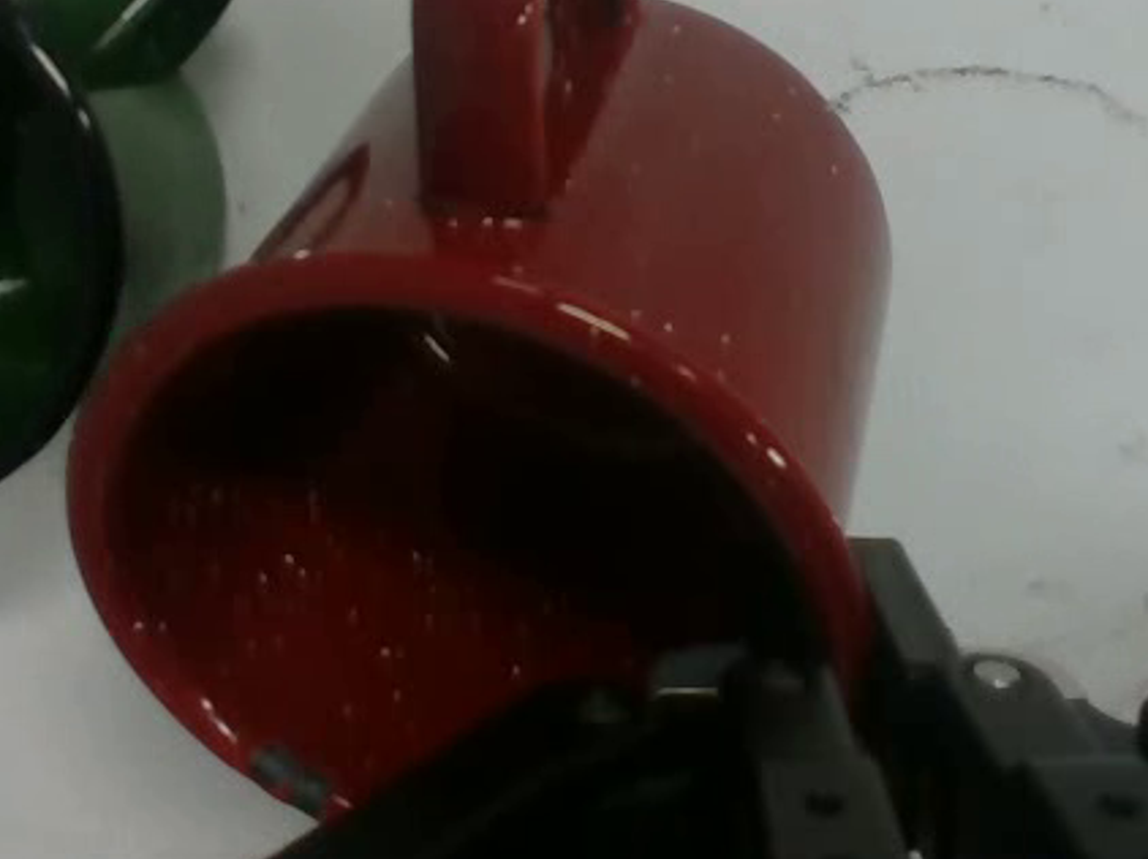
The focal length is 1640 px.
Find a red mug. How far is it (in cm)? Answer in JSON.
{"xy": [510, 425], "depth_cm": 23.1}
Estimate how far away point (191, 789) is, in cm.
34.4
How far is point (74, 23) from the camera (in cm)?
26.2
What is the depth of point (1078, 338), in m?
0.312
